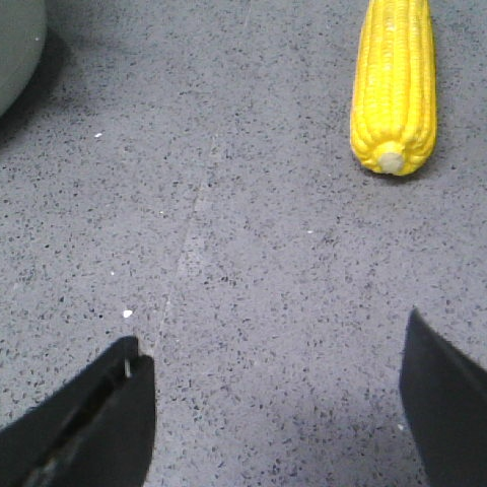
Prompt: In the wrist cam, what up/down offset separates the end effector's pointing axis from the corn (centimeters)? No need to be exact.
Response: 4 up

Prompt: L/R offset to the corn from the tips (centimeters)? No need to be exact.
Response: 7 to the right

